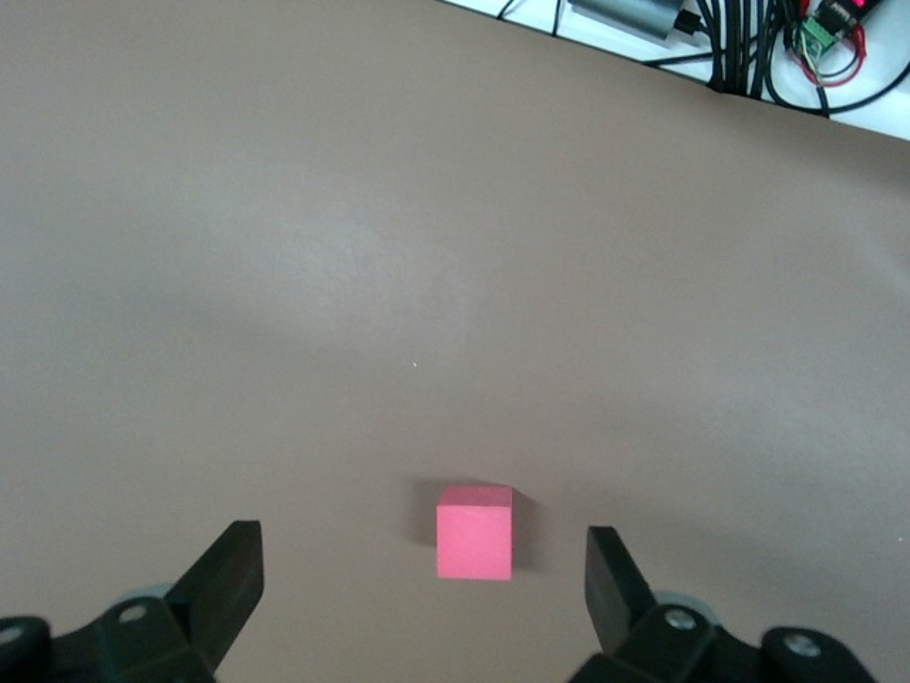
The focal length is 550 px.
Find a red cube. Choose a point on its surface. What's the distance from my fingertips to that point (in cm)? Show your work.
Where the fingertips would meet: pixel (424, 556), depth ≈ 16.4 cm
Red cube: pixel (474, 534), depth ≈ 43.8 cm
Forward = object depth − fingertip depth = 43.8 − 16.4 = 27.4 cm
Right of the fingertips ≈ 2.2 cm
Down from the fingertips ≈ 8.6 cm
Total distance = √(forward² + right² + down²) = √(27.4² + 2.2² + 8.6²) = 28.8 cm
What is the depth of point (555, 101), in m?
0.485
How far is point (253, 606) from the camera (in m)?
0.147
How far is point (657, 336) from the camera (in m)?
0.477
